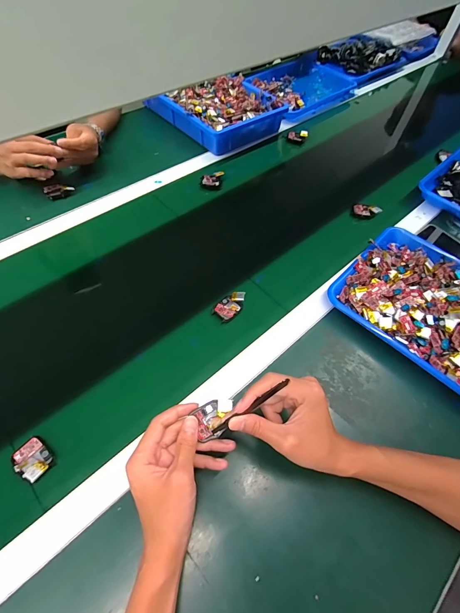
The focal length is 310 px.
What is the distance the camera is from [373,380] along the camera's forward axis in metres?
0.447

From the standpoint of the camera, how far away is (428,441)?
1.344 ft

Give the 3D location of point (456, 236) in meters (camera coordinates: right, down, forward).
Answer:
(0.468, -0.145, 0.635)

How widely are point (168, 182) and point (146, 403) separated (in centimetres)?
47.2

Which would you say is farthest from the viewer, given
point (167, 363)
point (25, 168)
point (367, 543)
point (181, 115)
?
point (181, 115)

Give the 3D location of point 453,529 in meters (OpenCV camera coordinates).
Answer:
(0.248, 0.247, 0.342)

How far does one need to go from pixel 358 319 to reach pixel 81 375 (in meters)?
0.765

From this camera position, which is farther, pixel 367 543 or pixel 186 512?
pixel 367 543

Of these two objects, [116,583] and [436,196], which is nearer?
[116,583]

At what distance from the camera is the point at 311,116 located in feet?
2.888

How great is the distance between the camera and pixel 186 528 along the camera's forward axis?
29.0 cm

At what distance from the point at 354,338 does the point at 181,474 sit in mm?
320

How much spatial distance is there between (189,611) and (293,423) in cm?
20.8

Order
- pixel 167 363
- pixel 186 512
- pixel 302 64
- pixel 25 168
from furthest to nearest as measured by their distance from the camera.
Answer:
pixel 302 64 > pixel 25 168 > pixel 167 363 > pixel 186 512

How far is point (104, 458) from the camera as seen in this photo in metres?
0.395

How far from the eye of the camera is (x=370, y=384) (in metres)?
0.444

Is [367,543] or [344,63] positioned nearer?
[367,543]

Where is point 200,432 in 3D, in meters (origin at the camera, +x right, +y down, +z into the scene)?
(-0.033, 0.141, 0.346)

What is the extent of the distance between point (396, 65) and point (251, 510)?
1.444m

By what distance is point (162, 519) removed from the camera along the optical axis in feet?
0.943

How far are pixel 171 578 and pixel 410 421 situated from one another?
345 mm

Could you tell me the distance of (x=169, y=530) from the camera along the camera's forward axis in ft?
0.928

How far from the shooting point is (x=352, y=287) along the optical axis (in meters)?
0.513
